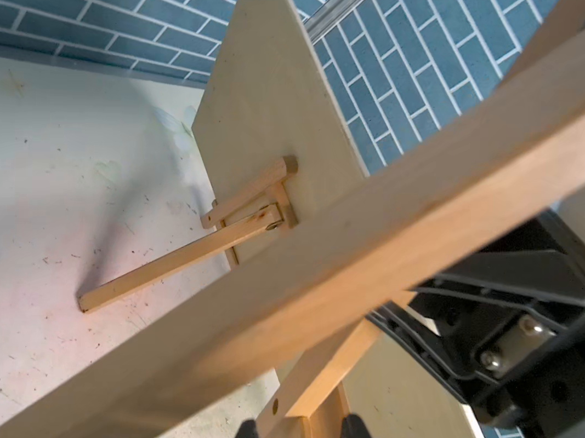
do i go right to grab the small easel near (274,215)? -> No.
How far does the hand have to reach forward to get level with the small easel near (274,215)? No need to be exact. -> Approx. 28 cm.
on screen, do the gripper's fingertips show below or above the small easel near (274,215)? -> Below.
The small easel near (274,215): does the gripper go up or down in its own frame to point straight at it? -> Down.
